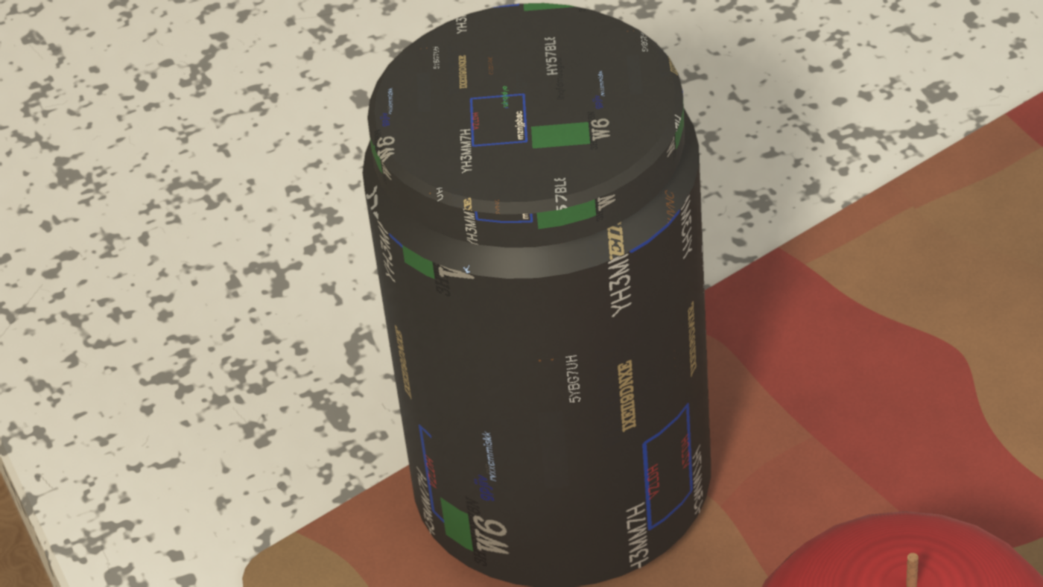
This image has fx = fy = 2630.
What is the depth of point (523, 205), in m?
0.617
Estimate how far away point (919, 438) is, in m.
0.748
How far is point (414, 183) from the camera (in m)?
0.626
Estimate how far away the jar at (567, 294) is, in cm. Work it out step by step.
True size ≈ 8.2 cm
Edges: (382, 301), (704, 289)
Size in pixels = √((704 − 382)² + (301 − 289)²) = 322 px
Depth = focal length × true size ÷ size in pixels = 2630 × 8.2 ÷ 322 = 67.0 cm
